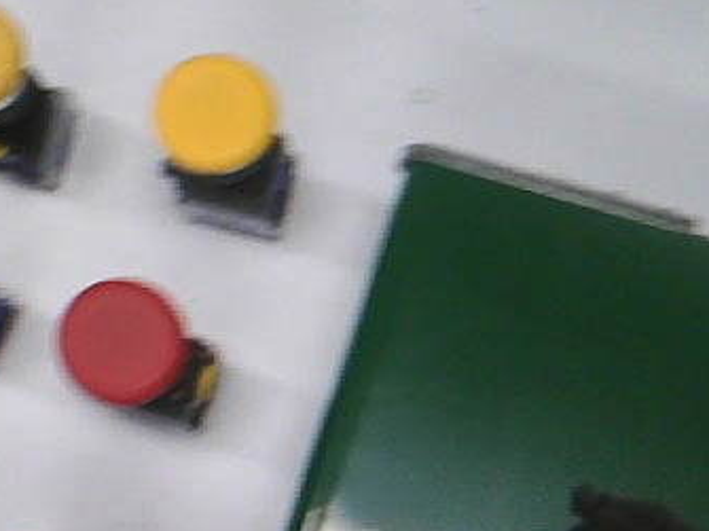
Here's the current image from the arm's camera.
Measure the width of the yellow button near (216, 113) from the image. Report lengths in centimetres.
About 3.6 centimetres.

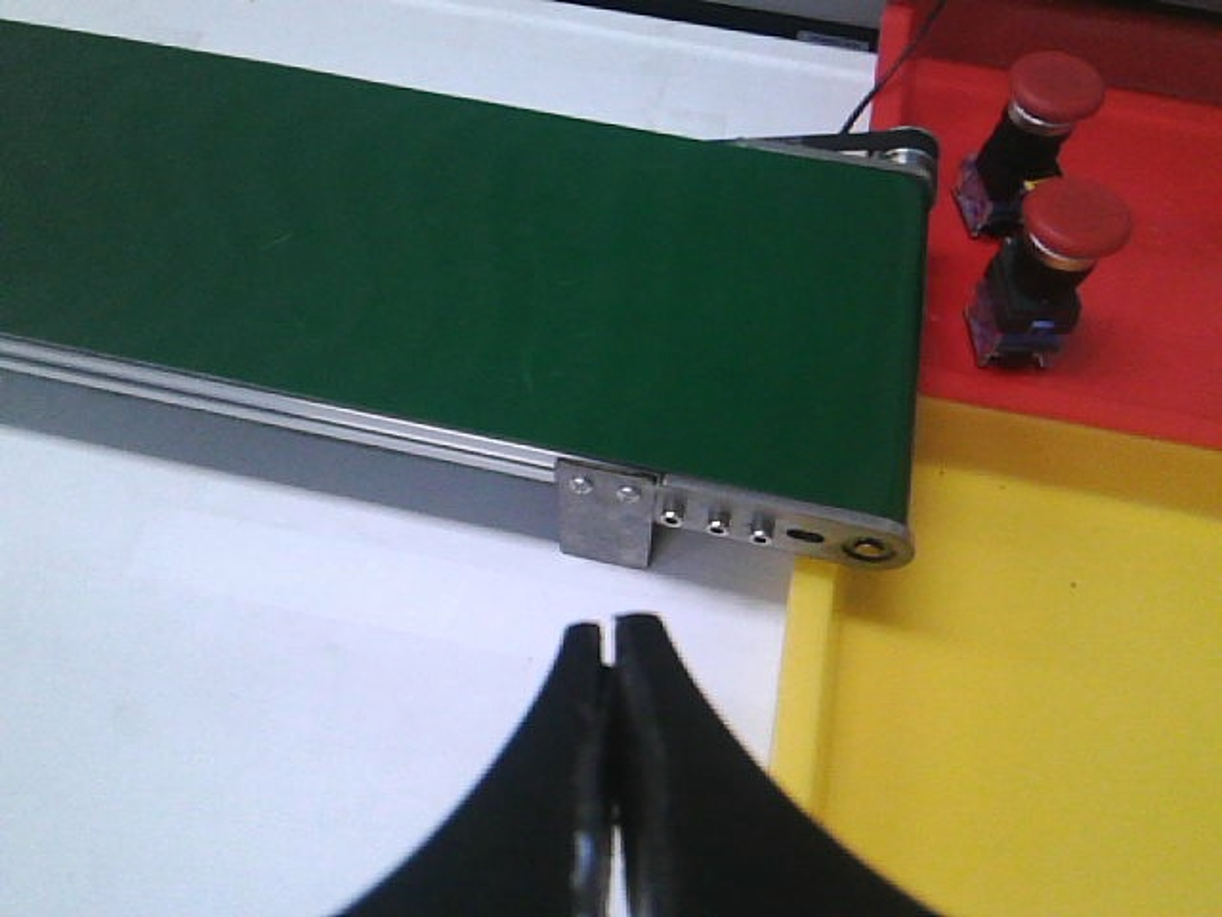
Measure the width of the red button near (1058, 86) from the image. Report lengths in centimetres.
About 3.7 centimetres.

